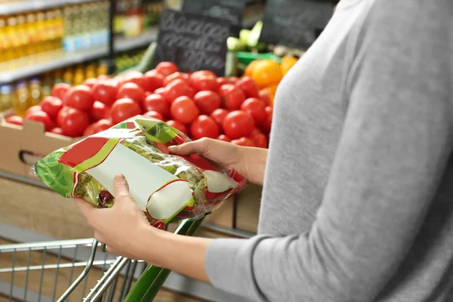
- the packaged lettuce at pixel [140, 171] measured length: 31 centimetres.
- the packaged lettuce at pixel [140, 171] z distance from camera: 116 centimetres.
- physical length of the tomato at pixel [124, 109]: 6 centimetres.
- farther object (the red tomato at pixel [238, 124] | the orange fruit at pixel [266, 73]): The orange fruit.
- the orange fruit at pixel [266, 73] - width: 8 centimetres.
